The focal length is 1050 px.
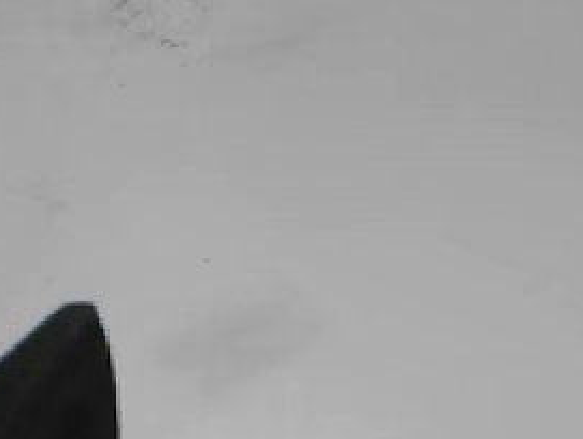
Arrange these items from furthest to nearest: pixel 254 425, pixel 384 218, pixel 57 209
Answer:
pixel 57 209
pixel 384 218
pixel 254 425

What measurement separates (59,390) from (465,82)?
0.347 m

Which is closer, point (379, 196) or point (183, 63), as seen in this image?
point (379, 196)

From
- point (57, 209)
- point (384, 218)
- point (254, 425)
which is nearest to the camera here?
point (254, 425)

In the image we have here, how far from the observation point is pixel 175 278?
0.406 metres

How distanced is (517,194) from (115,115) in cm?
17.9

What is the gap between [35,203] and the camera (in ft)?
1.458

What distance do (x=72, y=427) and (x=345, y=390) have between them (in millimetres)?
265

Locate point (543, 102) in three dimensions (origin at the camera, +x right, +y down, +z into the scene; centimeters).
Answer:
(10.0, -4.7, 41.2)

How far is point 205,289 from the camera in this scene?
1.315 ft

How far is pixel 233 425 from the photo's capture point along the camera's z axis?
0.368m

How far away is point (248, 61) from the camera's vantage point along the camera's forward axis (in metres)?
0.462

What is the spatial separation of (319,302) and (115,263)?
0.085 m

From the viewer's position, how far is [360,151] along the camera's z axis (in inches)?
16.51

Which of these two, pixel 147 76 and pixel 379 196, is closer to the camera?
pixel 379 196

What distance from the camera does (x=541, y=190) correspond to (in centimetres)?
38.9

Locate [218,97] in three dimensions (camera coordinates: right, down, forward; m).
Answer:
(-0.031, -0.052, 0.454)

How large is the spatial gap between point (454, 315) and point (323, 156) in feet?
0.299

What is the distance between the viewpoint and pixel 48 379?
0.100 metres

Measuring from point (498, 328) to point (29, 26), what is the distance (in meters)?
0.275

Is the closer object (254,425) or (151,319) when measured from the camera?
(254,425)

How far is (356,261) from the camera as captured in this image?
391mm

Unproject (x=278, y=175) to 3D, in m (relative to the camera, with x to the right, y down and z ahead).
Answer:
(-0.005, -0.018, 0.422)
